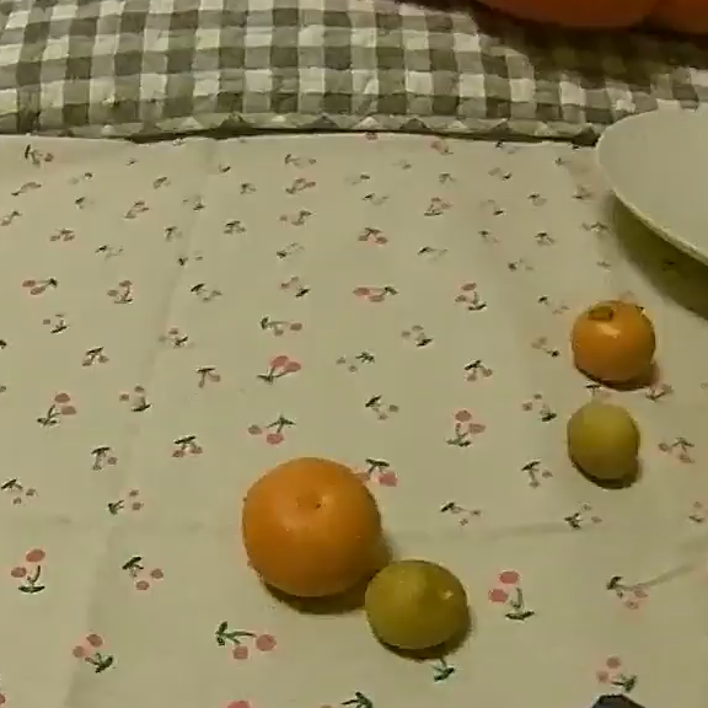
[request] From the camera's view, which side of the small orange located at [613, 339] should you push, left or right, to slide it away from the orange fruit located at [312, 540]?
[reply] left
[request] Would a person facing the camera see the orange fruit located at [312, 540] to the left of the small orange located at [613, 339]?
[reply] no
